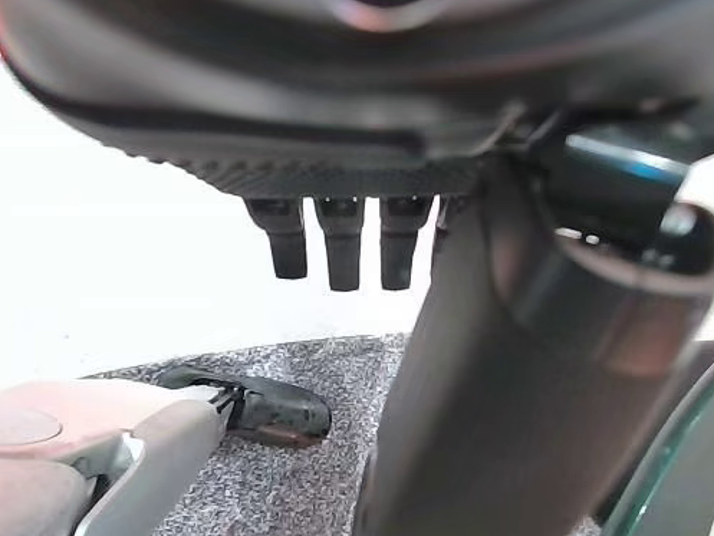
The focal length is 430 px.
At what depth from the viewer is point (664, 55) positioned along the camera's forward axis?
46mm

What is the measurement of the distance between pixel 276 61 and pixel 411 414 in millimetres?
53

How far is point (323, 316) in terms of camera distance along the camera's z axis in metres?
0.55

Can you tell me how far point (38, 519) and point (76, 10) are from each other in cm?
17.9

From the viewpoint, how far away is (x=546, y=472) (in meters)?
0.06

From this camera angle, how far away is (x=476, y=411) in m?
0.06

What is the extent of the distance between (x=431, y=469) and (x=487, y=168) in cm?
4.7

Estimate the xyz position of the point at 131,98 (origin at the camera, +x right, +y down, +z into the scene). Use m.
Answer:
(-0.027, -0.020, 0.056)

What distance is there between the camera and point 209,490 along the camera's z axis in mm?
470

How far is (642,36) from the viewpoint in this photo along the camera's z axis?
45mm

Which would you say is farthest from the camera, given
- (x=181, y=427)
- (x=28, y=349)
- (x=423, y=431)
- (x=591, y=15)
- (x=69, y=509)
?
(x=28, y=349)

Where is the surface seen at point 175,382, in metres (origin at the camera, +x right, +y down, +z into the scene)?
(-0.192, 0.124, 0.463)

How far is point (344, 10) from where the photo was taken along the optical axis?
4.7 centimetres

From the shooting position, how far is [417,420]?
0.07m

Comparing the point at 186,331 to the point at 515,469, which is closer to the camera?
the point at 515,469

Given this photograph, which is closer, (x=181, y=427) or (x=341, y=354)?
(x=181, y=427)

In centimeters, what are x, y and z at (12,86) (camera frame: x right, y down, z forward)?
(-40.7, -21.2, 55.3)

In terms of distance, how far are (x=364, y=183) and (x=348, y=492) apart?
500mm

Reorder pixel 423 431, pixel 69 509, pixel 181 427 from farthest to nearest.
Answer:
pixel 181 427
pixel 69 509
pixel 423 431

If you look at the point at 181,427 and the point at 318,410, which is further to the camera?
the point at 318,410

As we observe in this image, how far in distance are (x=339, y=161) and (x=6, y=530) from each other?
0.552ft

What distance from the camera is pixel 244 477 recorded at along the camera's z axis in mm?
479

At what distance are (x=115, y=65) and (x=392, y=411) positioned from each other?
0.06m
